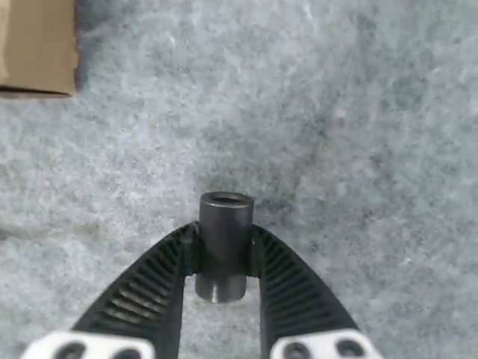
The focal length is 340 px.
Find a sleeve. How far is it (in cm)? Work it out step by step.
Pixel: (225, 225)
Edge pixels: (222, 302), (227, 192)
Size in the image = sqrt((227 - 222)^2 + (302 - 192)^2) = 110 px
True size ≈ 3.9 cm
Depth = focal length * true size / size in the image = 340 * 3.9 / 110 = 12.1 cm
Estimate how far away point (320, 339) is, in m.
0.077
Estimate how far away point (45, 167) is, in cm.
13.1
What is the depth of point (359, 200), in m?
0.129
